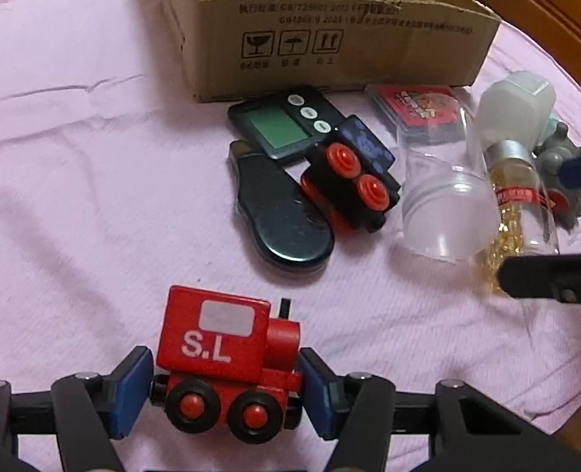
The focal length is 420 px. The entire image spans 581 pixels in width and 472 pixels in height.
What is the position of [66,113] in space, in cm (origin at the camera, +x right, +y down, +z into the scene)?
(-13.9, -8.0, 23.3)

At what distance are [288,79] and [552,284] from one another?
0.20m

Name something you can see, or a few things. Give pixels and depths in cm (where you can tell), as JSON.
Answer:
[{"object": "clear jar", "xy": [446, 198]}, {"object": "black oval case", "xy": [280, 214], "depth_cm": 20.3}, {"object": "red card pack", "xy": [417, 104], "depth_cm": 29.2}, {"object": "black scale", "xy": [280, 127], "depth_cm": 24.9}, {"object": "open cardboard box", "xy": [332, 39], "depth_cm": 25.3}, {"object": "pink cloth", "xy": [31, 157], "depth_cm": 20.7}]

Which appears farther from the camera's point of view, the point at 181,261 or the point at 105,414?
the point at 181,261

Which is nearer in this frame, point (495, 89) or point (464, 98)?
point (495, 89)

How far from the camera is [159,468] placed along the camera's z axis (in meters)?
0.14

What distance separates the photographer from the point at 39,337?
0.501 ft

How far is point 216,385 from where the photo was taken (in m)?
0.13

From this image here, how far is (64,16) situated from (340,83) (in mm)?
257

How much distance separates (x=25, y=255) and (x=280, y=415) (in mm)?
141

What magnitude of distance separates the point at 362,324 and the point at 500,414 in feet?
0.37

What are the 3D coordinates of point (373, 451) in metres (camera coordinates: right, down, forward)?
(0.016, 0.039, 0.069)

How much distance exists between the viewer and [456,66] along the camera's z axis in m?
0.31

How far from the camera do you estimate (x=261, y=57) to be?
0.25 meters

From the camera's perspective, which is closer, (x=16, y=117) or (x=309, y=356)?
(x=309, y=356)

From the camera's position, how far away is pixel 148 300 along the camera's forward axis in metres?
0.17

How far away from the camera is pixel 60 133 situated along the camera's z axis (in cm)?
22.3

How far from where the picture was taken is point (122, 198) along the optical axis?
20.4cm
